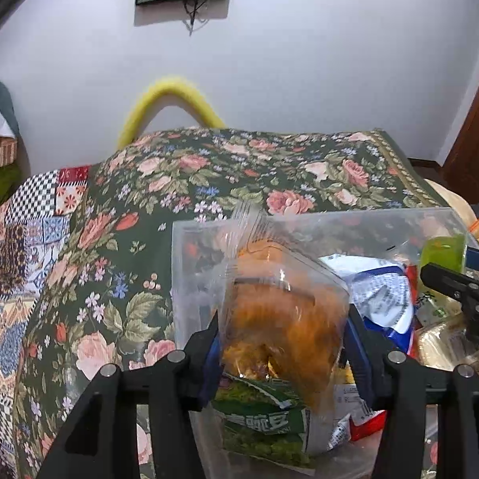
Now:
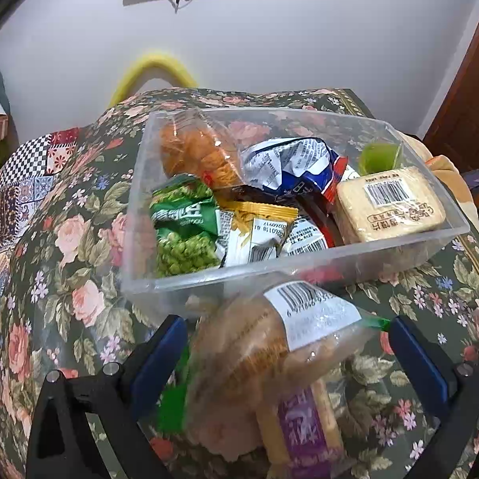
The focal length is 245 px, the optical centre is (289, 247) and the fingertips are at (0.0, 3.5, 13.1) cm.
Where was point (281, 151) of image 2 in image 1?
[361, 292]
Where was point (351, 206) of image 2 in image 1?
[431, 364]
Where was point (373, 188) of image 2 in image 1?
[453, 339]
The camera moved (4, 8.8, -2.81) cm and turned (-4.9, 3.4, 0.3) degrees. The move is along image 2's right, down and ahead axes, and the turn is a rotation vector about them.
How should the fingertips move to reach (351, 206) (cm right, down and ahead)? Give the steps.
Same point in image 1: (431, 364)
Lens distortion: too large to triangulate
Depth ≈ 15.5 cm
Right of the camera = (x - centre x) × depth / focal length = (351 - 289) × 15.5 / 245 = 3.9 cm
Down from the camera = (y - centre y) × depth / focal length = (206 - 247) × 15.5 / 245 = -2.6 cm
Offset = (right, down, depth) - fingertips = (3.9, -2.6, 15.5) - (0.0, 3.5, 13.1) = (3.9, -6.1, 2.4) cm
If I closed now, would that point be between the fingertips? no
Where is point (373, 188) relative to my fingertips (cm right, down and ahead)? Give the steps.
Same point in image 1: (453, 339)
Lens distortion: too large to triangulate
Depth ≈ 16.0 cm
Right of the camera ≈ 5.8 cm
Down from the camera ≈ -4.1 cm
Offset = (right, down, depth) - fingertips = (5.8, -4.1, 16.0) - (0.0, 3.5, 13.1) = (5.8, -7.6, 2.9) cm
If I closed now, would that point be between the fingertips? no
